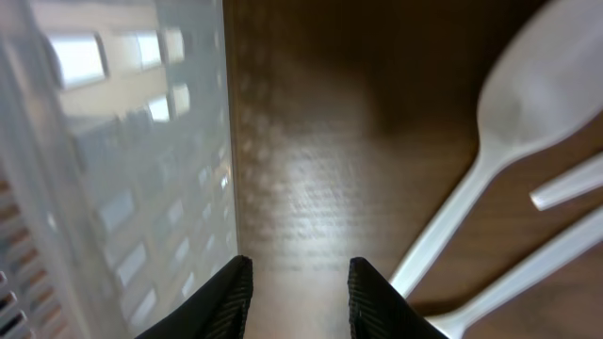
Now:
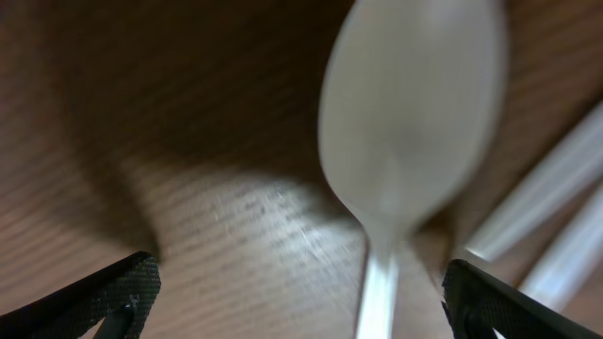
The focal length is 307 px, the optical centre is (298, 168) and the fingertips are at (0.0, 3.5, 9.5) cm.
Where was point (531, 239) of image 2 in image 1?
[575, 205]
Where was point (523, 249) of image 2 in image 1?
[566, 211]
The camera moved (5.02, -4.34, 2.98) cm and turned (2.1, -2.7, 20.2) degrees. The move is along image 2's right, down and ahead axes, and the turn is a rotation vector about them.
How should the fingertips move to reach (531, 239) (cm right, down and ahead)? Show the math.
Match in image 1: (575, 205)
Lens distortion: small
Without the rotation = (575, 205) rotated by (-2.1, 2.7, -20.2) degrees = (599, 113)
Disparity in y = 113 − 239 = -126 px
Pixels from centre = 113 − 168 = -55 px
Depth = (focal length × move down − pixels from centre × move ahead) ÷ disparity = (307 × (-4.34) − (-55) × 2.98) ÷ (-126) = (-1332.38 − (-163.9)) ÷ (-126) = -1168.48 ÷ (-126) = 9.3 cm
Right of the camera ≈ 7.2 cm
Down from the camera ≈ 2.2 cm
From the fingertips = (right, down, depth) − fingertips = (7.2, 2.2, 9.3) − (0.0, 3.5, 9.5) = (7.2, -1.3, -0.2) cm
If I closed now, would that point be between the fingertips? no
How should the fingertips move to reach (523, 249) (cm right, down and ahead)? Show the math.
Match in image 1: (566, 211)
Lens distortion: small
Without the rotation = (566, 211) rotated by (-2.1, 2.7, -20.2) degrees = (593, 122)
Disparity in y = 122 − 249 = -127 px
Pixels from centre = 122 − 168 = -46 px
Depth = (focal length × move down − pixels from centre × move ahead) ÷ disparity = (307 × (-4.34) − (-46) × 2.98) ÷ (-127) = (-1332.38 − (-137.08)) ÷ (-127) = -1195.3 ÷ (-127) = 9.4 cm
Right of the camera = (x − centre x) × depth ÷ focal length = (523 − 298) × 9.4 ÷ 307 = 6.9 cm
Down from the camera = (y − centre y) × depth ÷ focal length = (249 − 168) × 9.4 ÷ 307 = 2.5 cm
From the fingertips = (right, down, depth) − fingertips = (6.9, 2.5, 9.4) − (0.0, 3.5, 9.5) = (6.9, -1.0, -0.1) cm
If I closed now, would that point be between the fingertips? no
